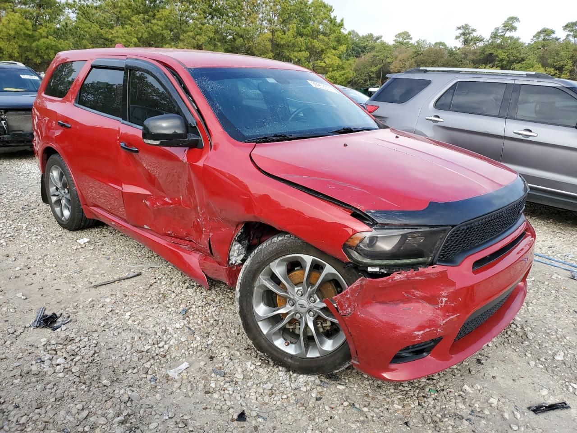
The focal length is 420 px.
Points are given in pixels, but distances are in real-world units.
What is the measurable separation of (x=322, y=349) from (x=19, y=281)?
2.70 metres

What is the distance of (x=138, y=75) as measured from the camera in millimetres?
3203

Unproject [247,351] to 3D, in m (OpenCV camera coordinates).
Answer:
(-0.26, 0.87, 2.69)

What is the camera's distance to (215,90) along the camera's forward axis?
9.31 ft

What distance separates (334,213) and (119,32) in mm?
33947

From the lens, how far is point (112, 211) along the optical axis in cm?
366

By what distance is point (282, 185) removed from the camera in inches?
87.5

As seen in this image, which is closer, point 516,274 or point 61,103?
point 516,274

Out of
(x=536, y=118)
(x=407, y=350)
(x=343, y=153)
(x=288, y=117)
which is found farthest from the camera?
(x=536, y=118)

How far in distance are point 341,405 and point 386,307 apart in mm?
699

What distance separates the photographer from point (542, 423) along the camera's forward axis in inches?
85.4

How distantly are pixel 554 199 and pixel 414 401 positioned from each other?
3857 mm

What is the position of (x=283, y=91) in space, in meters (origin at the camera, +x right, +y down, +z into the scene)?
(-0.04, -0.96, 3.20)

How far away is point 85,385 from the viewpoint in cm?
234

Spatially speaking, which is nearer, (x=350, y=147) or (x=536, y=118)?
(x=350, y=147)

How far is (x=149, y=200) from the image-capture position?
3.12 metres

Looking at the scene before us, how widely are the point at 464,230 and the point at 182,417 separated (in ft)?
5.62

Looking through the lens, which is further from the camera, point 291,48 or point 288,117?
point 291,48

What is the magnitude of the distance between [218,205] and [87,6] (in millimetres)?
37051

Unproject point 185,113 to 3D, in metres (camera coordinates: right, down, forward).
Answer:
(-0.68, -0.68, 2.77)

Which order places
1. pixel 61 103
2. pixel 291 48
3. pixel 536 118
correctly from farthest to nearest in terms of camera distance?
pixel 291 48, pixel 536 118, pixel 61 103

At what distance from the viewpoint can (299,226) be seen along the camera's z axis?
2.12m

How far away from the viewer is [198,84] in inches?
111
